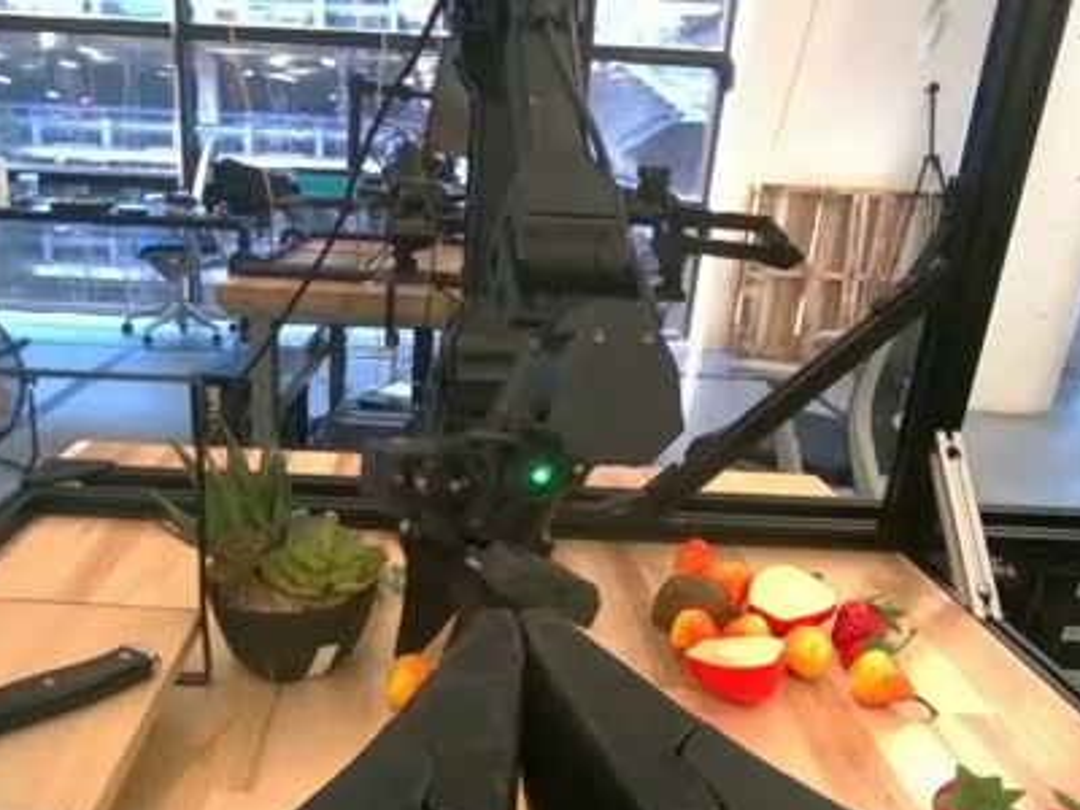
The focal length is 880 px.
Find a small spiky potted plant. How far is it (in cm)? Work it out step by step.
Location: (295, 568)
Opposite edges: (270, 451), (318, 673)
Apparent size = sqrt((318 - 270)^2 + (673 - 451)^2) = 227 px
Actual size ≈ 13.9 cm
Distance from the camera = focal length * actual size / apparent size = 880 * 13.9 / 227 = 53.9 cm
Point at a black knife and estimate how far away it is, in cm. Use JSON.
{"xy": [74, 687], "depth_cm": 40.7}
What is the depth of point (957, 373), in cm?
67.4
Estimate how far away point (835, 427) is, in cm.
225.6
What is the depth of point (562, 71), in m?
0.51
